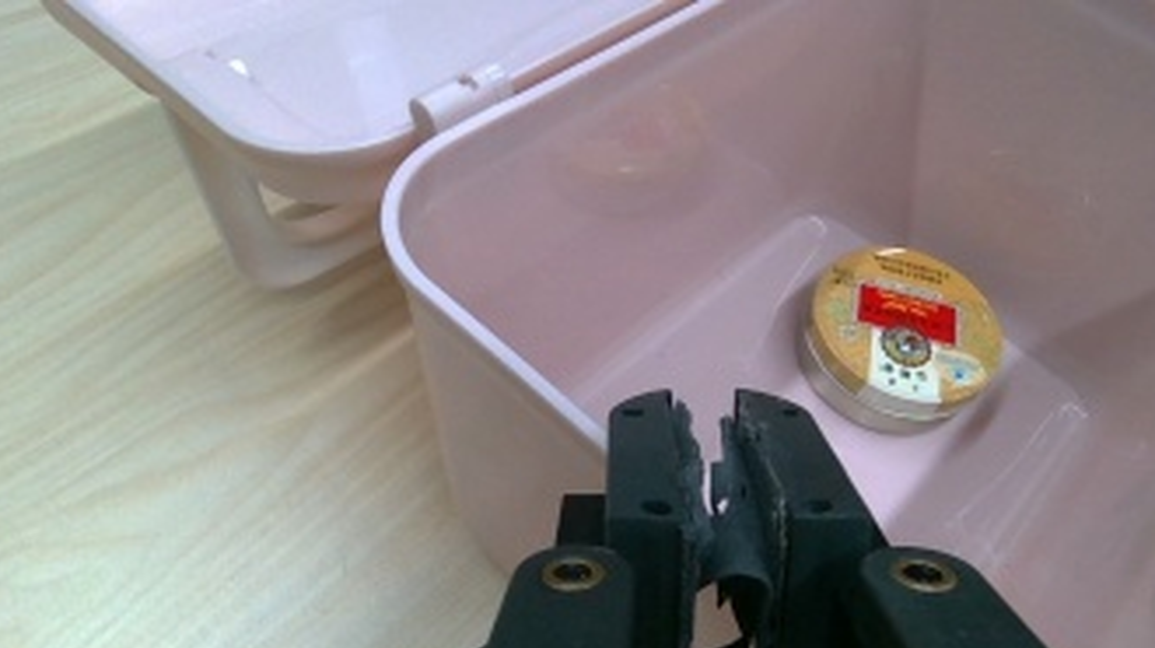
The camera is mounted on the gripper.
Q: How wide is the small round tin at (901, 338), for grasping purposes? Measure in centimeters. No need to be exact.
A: 7
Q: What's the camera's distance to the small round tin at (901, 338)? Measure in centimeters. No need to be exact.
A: 27
